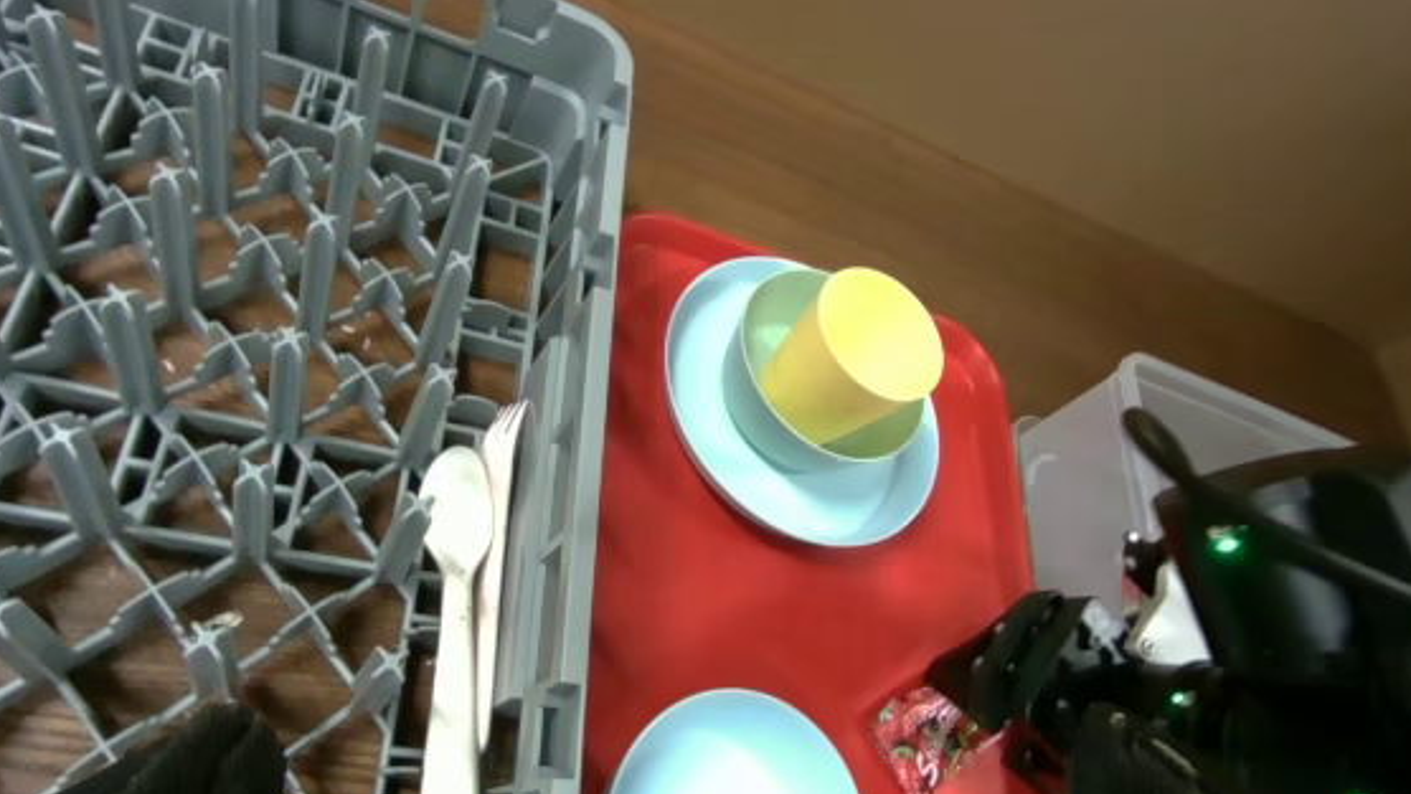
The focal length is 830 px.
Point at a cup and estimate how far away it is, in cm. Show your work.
Position in the image: (859, 361)
Opposite edges: (762, 368), (937, 339)
Size in the image = sqrt((937 - 762)^2 + (368 - 339)^2) = 177 px
True size ≈ 9.1 cm
Depth = focal length * true size / size in the image = 830 * 9.1 / 177 = 42.7 cm
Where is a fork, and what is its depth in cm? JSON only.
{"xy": [498, 450], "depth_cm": 35.7}
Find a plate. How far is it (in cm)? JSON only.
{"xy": [846, 506], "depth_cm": 47.1}
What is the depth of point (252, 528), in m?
0.29
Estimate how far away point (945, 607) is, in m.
0.48
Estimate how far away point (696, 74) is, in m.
0.58
